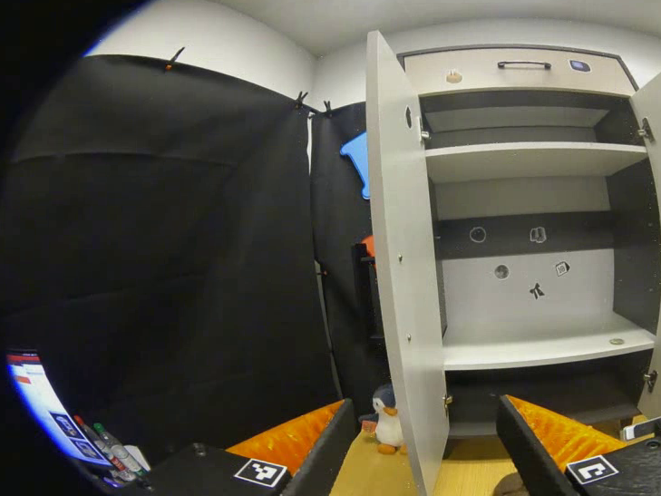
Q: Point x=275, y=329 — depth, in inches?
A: Around 37.6 in.
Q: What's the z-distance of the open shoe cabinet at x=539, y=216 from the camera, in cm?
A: Around 56.0 cm.
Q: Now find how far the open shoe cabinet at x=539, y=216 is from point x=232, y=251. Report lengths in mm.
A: Around 871 mm.
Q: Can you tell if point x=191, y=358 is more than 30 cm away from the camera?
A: Yes.
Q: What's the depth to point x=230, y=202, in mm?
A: Around 887 mm.
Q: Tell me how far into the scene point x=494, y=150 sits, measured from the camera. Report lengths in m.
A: Around 0.415 m.
